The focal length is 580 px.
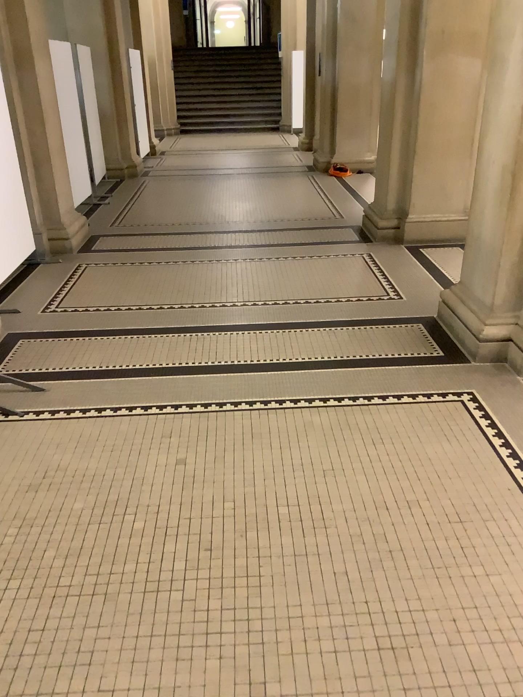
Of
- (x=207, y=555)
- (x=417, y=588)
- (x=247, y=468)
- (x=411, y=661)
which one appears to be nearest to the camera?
(x=411, y=661)

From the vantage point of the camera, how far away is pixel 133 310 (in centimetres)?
438

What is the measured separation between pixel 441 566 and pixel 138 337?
2.53 meters

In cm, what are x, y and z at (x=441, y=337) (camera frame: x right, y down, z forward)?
(119, -2, 382)

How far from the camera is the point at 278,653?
177 centimetres

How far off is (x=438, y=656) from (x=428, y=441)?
3.76 feet

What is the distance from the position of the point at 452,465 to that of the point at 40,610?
1.75m

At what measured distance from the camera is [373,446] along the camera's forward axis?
2.74 meters

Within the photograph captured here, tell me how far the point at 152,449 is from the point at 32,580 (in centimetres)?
84

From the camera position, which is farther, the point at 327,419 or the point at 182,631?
the point at 327,419

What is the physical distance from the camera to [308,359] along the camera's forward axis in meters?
3.58

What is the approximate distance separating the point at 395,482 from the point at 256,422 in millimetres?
785

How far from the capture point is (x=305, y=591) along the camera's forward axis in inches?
78.2

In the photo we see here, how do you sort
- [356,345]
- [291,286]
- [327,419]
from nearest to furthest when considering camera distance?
[327,419]
[356,345]
[291,286]

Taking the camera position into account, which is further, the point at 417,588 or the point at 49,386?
the point at 49,386

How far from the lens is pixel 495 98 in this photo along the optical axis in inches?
127

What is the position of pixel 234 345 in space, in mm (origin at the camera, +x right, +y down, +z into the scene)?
(-170, 32, 3785)

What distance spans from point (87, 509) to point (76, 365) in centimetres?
139

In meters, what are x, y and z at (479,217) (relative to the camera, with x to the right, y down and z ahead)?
(1.32, -0.74, 3.50)

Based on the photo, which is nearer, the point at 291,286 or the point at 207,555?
the point at 207,555

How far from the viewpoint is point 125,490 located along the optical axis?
250cm

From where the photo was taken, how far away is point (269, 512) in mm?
2350

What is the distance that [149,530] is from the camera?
7.43 feet
